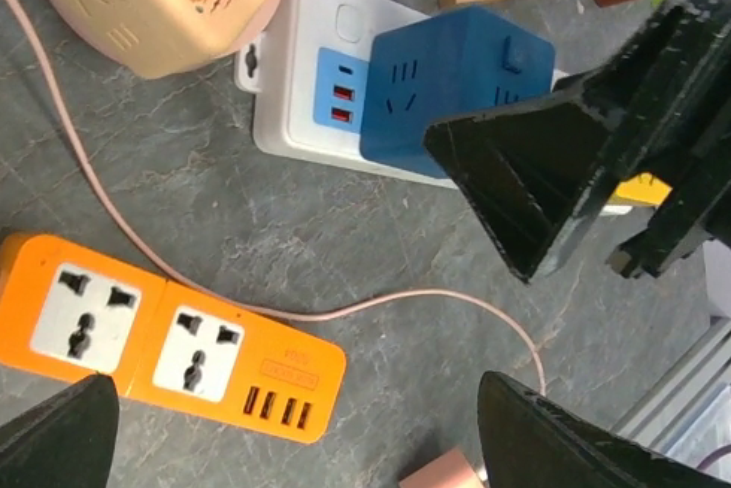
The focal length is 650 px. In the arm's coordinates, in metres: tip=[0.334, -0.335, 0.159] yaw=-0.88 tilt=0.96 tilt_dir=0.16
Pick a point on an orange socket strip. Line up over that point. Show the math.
Orange socket strip: pixel (84, 317)
Where the gripper would land: (115, 329)
Offset right in the picture: about -0.010 m
Offset up in the picture: about 0.005 m
Picture right, in the arm's axes = (cos(yaw), sin(yaw)) = (cos(-0.88), sin(-0.88)) = (0.637, -0.771)
Picture up, in the arm's axes = (-sin(yaw), cos(yaw)) = (0.771, 0.637)
Move = offset right * picture right + offset up * picture up = -0.010 * (0.637, -0.771) + 0.005 * (0.771, 0.637) = (-0.003, 0.011) m
Target = tip + move = (0.334, -0.335) + (-0.003, 0.011) = (0.331, -0.324) m
Length of the move = sqrt((-0.003)^2 + 0.011^2) = 0.011 m
Lined up already (within 0.02 m)? 0.011 < 0.02, so yes
